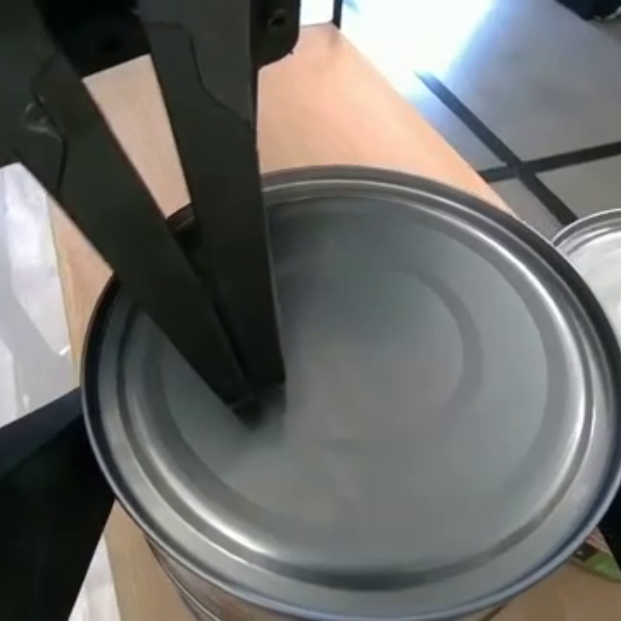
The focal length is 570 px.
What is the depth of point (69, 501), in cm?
8.2
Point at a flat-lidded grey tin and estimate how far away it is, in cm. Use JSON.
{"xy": [414, 489], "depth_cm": 8.1}
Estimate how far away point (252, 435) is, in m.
0.09
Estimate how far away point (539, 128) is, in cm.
193.9
